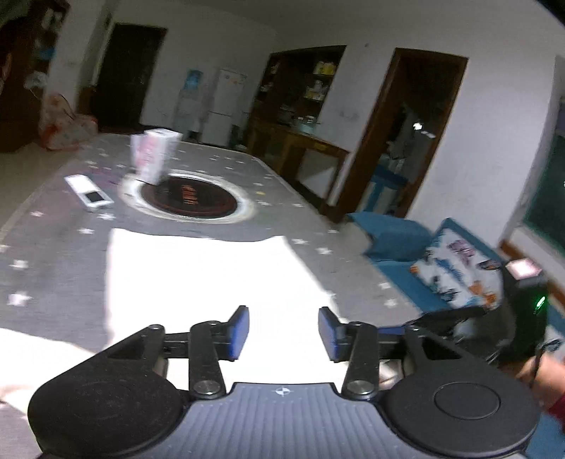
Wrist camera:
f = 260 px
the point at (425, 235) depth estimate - 136.6 cm
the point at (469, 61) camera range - 131.9 cm
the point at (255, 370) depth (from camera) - 23.2 cm
